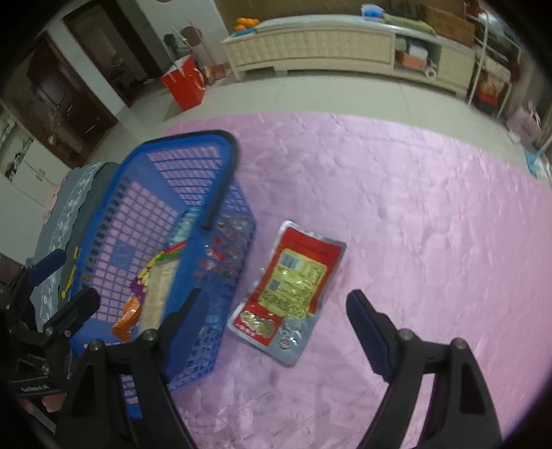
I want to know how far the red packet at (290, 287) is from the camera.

approximately 8.9 inches

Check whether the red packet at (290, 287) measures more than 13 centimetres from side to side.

no

